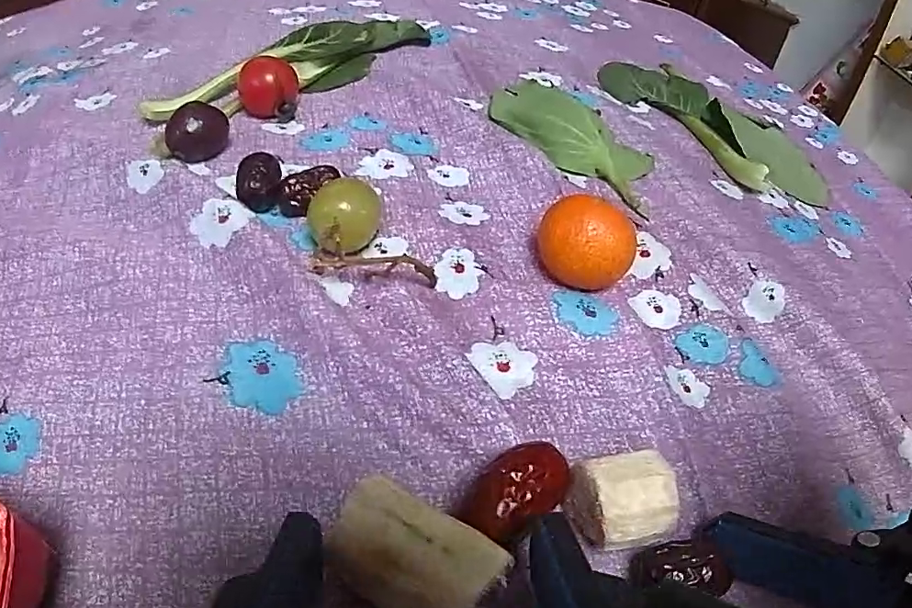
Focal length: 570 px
Question: Moving leftward in the image from the red date near (526, 482), is the gripper heading toward or away from the green grape near (343, 217)?
Answer: toward

Question: To line the red date near (526, 482) up horizontally with the green grape near (343, 217) in the image, which way should it not slide, left or right?
Answer: right

